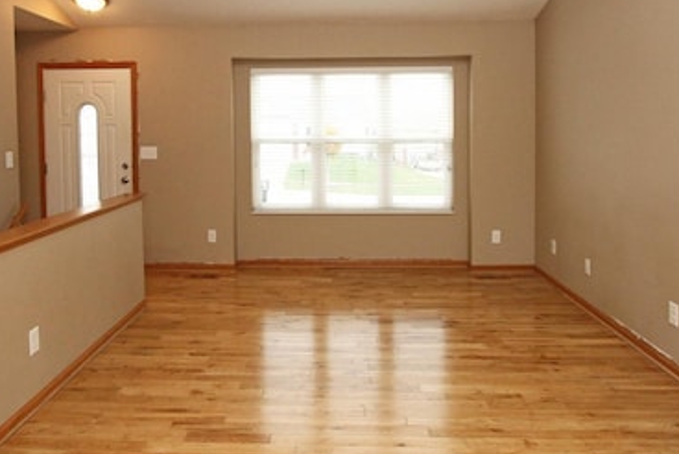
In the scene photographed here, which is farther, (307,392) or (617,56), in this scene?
(617,56)

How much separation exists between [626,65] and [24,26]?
486 cm

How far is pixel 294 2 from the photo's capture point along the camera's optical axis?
16.7 ft

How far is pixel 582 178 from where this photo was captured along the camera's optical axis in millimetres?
4862

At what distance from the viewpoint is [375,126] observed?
599cm

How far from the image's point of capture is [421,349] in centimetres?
386

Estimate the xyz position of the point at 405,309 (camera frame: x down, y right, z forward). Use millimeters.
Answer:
(603, 471, 4740)

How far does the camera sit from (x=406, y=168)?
6109mm

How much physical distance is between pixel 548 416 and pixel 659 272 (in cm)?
131

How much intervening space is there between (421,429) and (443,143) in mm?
3716

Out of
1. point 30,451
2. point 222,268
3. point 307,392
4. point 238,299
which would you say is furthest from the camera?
point 222,268

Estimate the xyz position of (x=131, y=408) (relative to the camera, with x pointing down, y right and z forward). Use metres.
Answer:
(0.88, -1.01, 2.92)

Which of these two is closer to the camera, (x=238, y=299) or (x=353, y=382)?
(x=353, y=382)

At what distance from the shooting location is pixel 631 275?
4.13 meters

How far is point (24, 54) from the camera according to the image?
17.6 ft

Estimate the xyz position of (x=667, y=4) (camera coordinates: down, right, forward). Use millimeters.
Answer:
(-1253, 1808, 3511)

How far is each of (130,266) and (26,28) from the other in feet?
8.84

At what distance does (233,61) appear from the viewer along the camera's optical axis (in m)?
5.67

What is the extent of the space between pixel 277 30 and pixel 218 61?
0.64m

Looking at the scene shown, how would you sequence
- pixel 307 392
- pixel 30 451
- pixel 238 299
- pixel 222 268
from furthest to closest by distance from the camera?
1. pixel 222 268
2. pixel 238 299
3. pixel 307 392
4. pixel 30 451

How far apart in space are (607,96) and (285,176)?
2.95 m

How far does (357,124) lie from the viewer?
235 inches

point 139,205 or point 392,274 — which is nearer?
point 139,205
